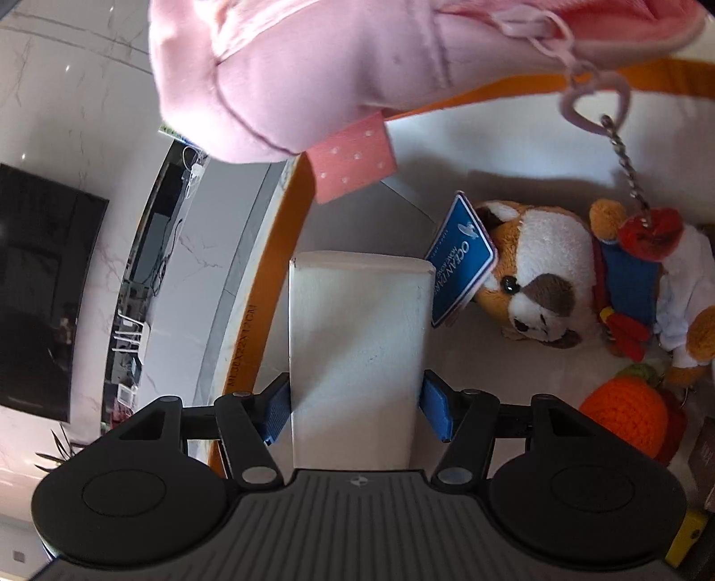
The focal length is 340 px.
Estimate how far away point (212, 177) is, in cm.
140.6
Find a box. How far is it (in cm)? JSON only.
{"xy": [358, 357], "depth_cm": 12.2}
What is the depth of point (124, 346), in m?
1.509
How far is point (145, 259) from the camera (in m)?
1.526
